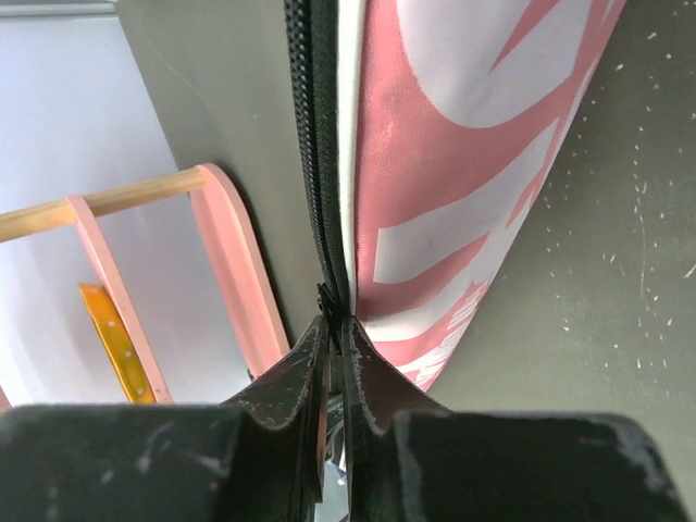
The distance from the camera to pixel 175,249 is 0.822 m.
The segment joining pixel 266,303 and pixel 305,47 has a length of 0.515 m.
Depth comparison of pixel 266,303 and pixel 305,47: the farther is pixel 266,303.
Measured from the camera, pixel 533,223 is 0.255 m away.
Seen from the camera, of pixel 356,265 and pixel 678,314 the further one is pixel 678,314.
